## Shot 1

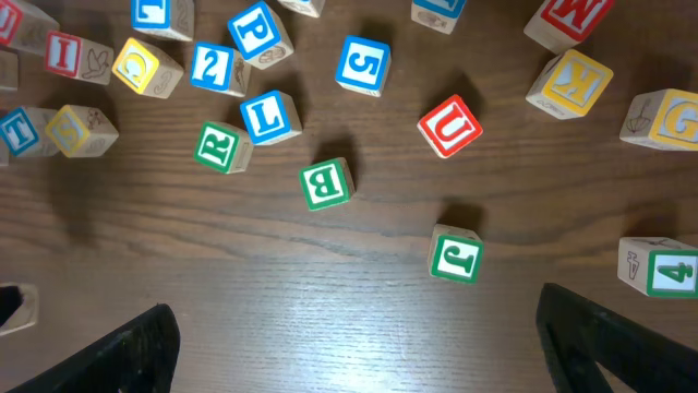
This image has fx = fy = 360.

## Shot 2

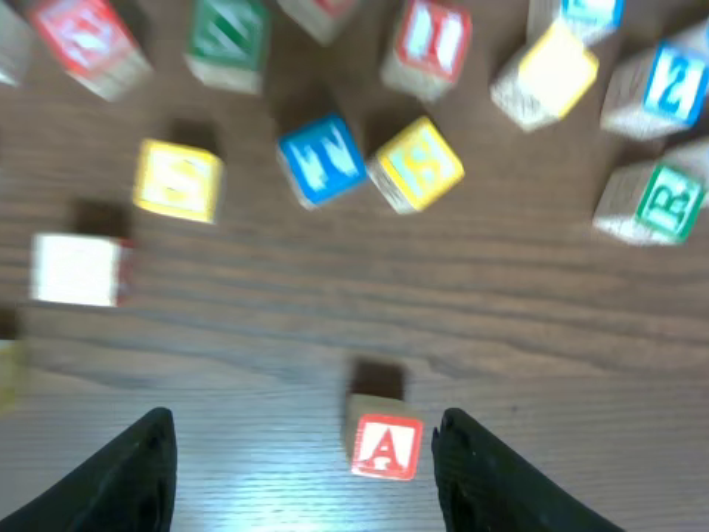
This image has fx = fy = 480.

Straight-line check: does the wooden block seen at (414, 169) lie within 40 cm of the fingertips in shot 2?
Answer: yes
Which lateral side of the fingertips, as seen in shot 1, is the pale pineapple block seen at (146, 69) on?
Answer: left
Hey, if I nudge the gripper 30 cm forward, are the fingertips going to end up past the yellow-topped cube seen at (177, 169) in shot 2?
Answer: yes
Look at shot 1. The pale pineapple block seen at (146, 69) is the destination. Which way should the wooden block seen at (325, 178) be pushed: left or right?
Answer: left
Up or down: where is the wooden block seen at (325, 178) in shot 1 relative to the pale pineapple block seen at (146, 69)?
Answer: down
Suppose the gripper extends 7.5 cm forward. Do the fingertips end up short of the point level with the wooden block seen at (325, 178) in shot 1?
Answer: yes
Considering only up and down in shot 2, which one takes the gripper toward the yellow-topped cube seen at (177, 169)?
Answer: up
